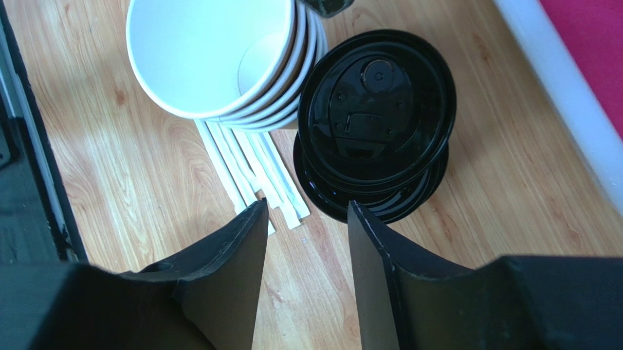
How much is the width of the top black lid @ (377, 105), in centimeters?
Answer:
8.7 cm
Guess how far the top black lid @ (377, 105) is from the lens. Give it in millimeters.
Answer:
187 mm
